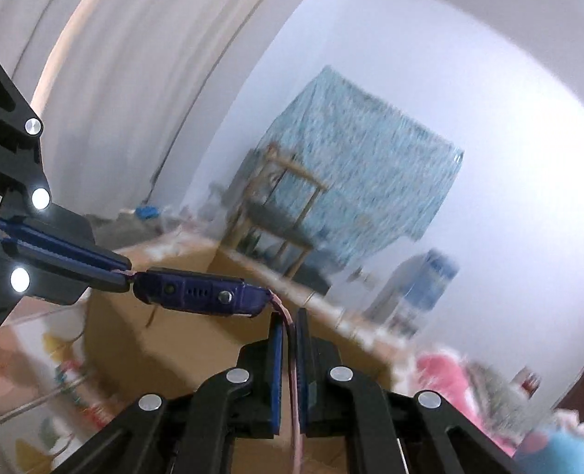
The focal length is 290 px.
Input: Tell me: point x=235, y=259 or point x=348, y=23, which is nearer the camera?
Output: Closer: point x=235, y=259
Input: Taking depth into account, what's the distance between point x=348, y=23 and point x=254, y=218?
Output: It comes to 1.75 metres.
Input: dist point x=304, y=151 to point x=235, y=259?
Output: My estimate is 1.73 metres.
